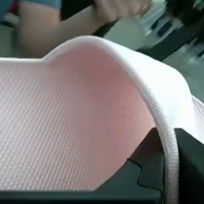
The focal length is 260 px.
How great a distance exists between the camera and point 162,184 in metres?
0.062

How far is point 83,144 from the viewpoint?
138 mm

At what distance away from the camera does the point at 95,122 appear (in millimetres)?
139

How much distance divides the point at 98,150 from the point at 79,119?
20 mm

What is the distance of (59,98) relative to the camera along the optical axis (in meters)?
0.142

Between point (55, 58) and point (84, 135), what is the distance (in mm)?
43

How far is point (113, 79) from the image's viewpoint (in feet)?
0.423

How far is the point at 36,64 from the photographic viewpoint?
140 millimetres

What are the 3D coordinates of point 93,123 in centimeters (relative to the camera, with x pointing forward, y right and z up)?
(13.9, -0.4, -1.1)

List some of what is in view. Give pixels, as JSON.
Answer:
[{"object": "pink slide", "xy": [24, 124]}]

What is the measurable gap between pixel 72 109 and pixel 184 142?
72 mm

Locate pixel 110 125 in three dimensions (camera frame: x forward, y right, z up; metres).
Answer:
(0.136, 0.005, -0.012)

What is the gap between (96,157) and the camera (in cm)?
13.6

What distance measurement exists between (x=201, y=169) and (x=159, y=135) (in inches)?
0.86

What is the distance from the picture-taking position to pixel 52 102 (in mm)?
141
